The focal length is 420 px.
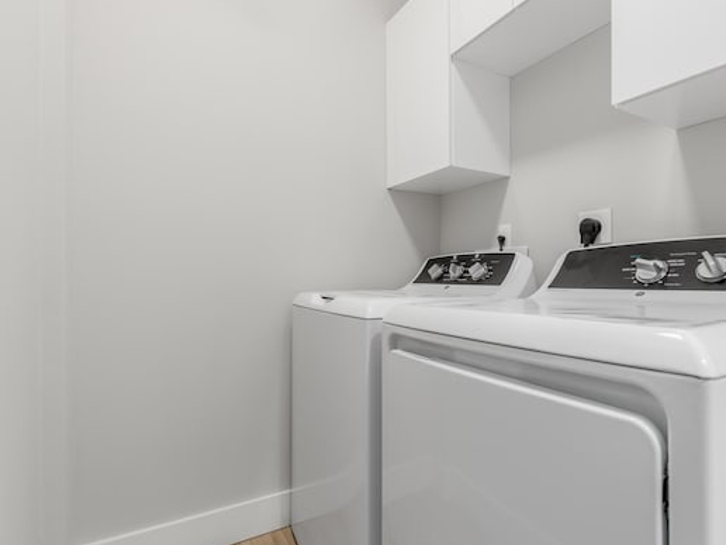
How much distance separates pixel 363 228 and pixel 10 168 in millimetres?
1190

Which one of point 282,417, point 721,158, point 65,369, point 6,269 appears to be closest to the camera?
point 6,269

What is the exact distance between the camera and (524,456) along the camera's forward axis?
0.53m

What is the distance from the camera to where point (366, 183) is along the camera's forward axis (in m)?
1.78

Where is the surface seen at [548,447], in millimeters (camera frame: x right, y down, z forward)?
(226, 212, 497)

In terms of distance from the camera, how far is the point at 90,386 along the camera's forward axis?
1.34 m

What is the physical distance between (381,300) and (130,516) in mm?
1116

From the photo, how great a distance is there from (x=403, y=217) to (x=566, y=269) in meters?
0.90

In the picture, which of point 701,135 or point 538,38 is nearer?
point 701,135

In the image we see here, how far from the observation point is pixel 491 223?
1659mm

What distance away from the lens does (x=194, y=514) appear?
4.82 ft

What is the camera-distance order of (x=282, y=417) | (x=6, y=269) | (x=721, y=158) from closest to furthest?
(x=6, y=269) → (x=721, y=158) → (x=282, y=417)

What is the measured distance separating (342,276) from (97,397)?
893mm

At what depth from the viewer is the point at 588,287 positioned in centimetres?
98

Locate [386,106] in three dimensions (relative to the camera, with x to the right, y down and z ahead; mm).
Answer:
(107, -727, 1825)

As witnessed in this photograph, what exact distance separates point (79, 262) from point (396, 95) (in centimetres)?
129

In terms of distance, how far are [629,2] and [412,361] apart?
0.89m

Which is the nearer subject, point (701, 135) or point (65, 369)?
point (701, 135)

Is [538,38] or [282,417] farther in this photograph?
[282,417]

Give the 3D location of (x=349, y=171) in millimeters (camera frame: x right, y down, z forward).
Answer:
(-50, -422, 1748)

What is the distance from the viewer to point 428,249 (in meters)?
1.94

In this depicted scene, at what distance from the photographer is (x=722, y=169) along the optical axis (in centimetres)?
96

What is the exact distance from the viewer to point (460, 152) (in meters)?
1.47
